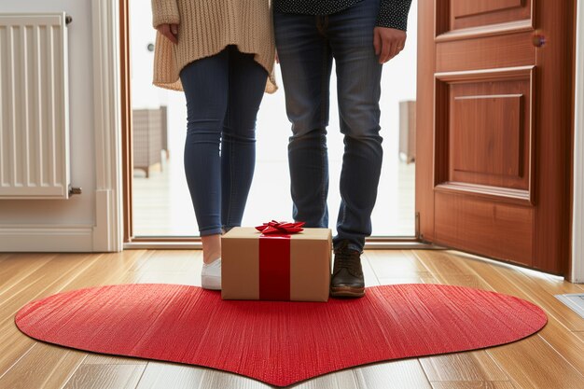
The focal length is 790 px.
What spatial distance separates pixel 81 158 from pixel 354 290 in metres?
1.23

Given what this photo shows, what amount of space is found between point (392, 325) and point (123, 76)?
1468 mm

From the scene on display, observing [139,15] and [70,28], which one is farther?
[139,15]

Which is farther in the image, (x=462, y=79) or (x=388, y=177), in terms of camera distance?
(x=388, y=177)

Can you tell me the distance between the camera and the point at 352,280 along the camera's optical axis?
197cm

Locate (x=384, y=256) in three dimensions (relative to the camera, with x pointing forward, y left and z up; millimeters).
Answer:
(2625, -307, -204)

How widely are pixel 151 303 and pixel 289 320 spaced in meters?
0.37

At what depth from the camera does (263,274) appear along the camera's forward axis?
191cm

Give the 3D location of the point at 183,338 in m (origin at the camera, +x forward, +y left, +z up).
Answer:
(1.59, 0.22, -0.29)

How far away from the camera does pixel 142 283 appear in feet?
7.16

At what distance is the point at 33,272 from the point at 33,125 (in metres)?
0.58

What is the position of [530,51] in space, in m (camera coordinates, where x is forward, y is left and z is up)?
(2.30, -0.69, 0.41)

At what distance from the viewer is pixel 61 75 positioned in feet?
8.73

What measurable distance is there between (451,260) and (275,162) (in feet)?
15.8

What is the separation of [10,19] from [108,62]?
0.35 m

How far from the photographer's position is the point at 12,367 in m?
1.44

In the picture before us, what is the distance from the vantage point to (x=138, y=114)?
5.90m

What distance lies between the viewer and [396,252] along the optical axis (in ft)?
8.85

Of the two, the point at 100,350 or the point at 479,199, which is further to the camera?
the point at 479,199

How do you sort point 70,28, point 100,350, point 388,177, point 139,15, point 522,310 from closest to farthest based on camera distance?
point 100,350 → point 522,310 → point 70,28 → point 388,177 → point 139,15

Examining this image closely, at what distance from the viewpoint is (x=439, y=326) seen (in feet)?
5.52

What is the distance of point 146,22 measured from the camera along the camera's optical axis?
8.19 metres

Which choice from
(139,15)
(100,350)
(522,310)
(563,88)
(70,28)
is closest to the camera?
(100,350)
